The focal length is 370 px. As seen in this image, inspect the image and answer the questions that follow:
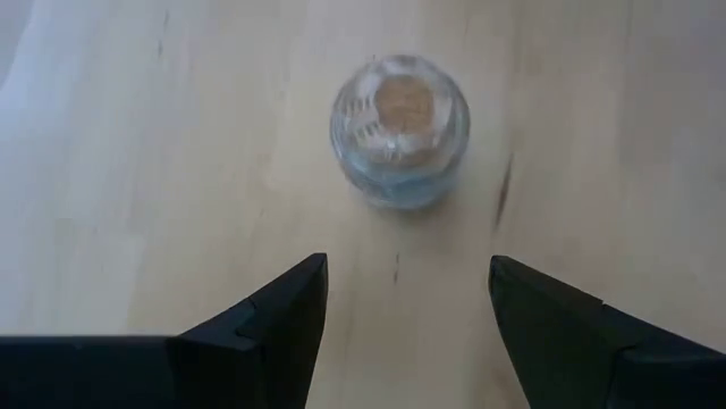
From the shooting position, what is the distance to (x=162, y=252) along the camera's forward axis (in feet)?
0.508

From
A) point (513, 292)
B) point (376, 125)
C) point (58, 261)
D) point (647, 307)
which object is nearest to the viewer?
point (513, 292)

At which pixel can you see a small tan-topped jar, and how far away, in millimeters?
(398, 132), 109 millimeters

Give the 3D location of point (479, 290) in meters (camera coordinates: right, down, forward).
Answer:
(0.043, 0.031, 0.141)

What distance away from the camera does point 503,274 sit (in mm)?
95

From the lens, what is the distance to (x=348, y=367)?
5.55 inches

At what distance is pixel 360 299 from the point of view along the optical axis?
0.474 ft

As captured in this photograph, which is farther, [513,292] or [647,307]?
[647,307]

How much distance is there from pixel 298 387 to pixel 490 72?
0.139 m

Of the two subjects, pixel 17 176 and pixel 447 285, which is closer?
pixel 447 285

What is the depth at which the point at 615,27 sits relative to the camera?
0.152 meters

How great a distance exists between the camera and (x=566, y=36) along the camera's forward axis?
15.4cm

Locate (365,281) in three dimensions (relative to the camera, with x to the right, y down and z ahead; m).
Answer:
(0.000, 0.029, 0.145)

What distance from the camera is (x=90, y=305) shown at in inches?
6.07

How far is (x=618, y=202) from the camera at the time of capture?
0.464 feet

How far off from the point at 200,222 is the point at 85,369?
0.417 feet

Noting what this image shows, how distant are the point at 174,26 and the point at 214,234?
10.2cm
